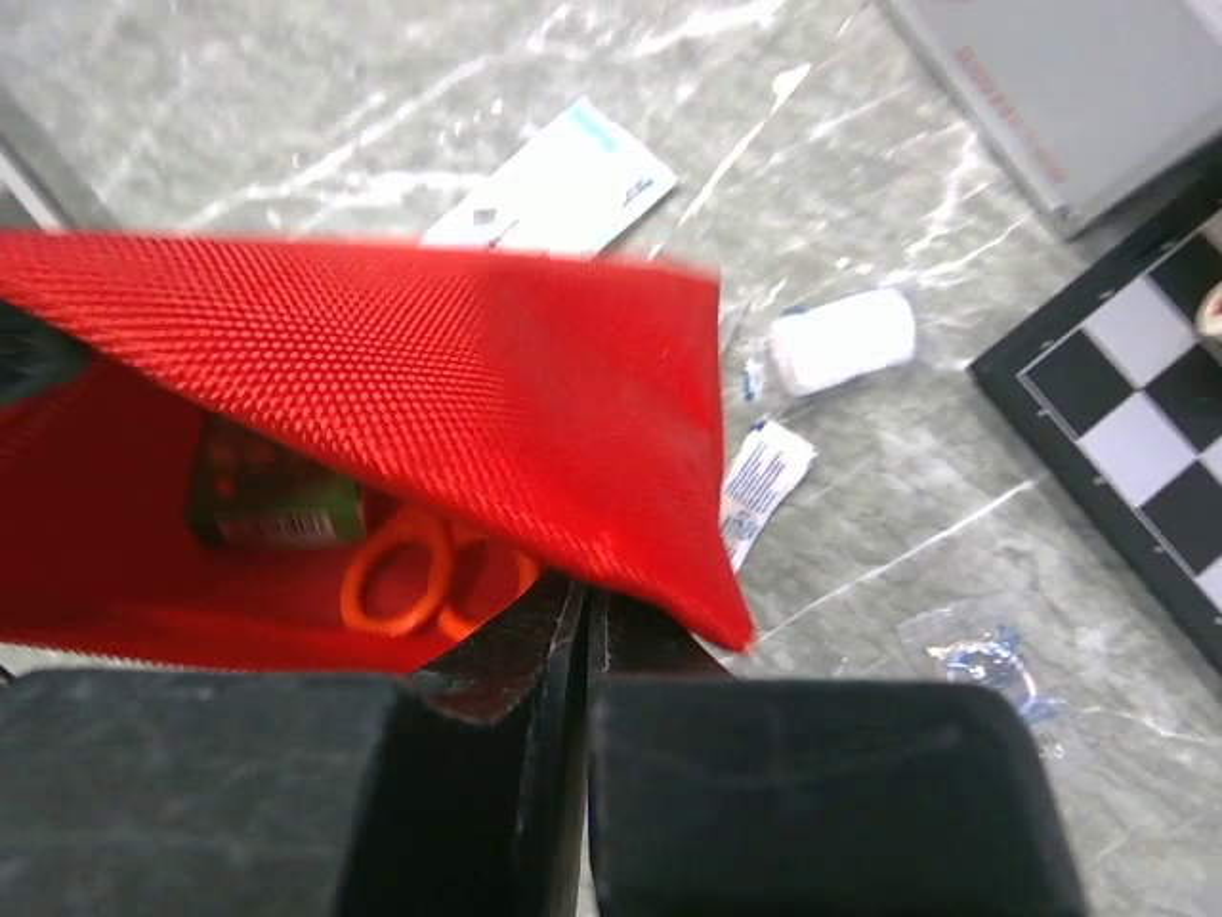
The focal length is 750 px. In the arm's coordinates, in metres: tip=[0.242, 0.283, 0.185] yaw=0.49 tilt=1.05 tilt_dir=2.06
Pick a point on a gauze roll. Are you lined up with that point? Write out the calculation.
Gauze roll: pixel (841, 344)
Spot straight below the gripper: (598, 547)
Offset right in the picture ≈ 0.089 m
Offset up in the picture ≈ 0.088 m
Picture right, in the arm's axes = (cos(yaw), sin(yaw)) = (cos(0.49), sin(0.49)) = (0.882, 0.471)
Picture up, in the arm's axes = (-sin(yaw), cos(yaw)) = (-0.471, 0.882)
Move = offset right * picture right + offset up * picture up = 0.089 * (0.882, 0.471) + 0.088 * (-0.471, 0.882) = (0.037, 0.120) m
Goal = tip + move = (0.242, 0.283) + (0.037, 0.120) = (0.279, 0.403) m
Length of the move = sqrt(0.037^2 + 0.120^2) = 0.126 m
Lined up (within 0.02 m)? 0.126 >= 0.02, so no
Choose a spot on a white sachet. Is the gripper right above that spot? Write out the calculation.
White sachet: pixel (764, 488)
Spot straight below the gripper: (598, 547)
Offset right in the picture ≈ 0.060 m
Offset up in the picture ≈ 0.034 m
Picture right, in the arm's axes = (cos(yaw), sin(yaw)) = (cos(0.49), sin(0.49)) = (0.882, 0.471)
Picture up, in the arm's axes = (-sin(yaw), cos(yaw)) = (-0.471, 0.882)
Move = offset right * picture right + offset up * picture up = 0.060 * (0.882, 0.471) + 0.034 * (-0.471, 0.882) = (0.037, 0.058) m
Goal = tip + move = (0.242, 0.283) + (0.037, 0.058) = (0.279, 0.341) m
Length of the move = sqrt(0.037^2 + 0.058^2) = 0.069 m
Lined up (within 0.02 m)? 0.069 >= 0.02, so no
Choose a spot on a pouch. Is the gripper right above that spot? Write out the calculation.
Pouch: pixel (382, 363)
Spot straight below the gripper: (598, 547)
Offset right in the picture ≈ -0.022 m
Offset up in the picture ≈ 0.018 m
Picture right, in the arm's axes = (cos(yaw), sin(yaw)) = (cos(0.49), sin(0.49)) = (0.882, 0.471)
Picture up, in the arm's axes = (-sin(yaw), cos(yaw)) = (-0.471, 0.882)
Move = offset right * picture right + offset up * picture up = -0.022 * (0.882, 0.471) + 0.018 * (-0.471, 0.882) = (-0.028, 0.006) m
Goal = tip + move = (0.242, 0.283) + (-0.028, 0.006) = (0.214, 0.289) m
Length of the move = sqrt((-0.028)^2 + 0.006^2) = 0.029 m
Lined up (within 0.02 m)? 0.029 >= 0.02, so no
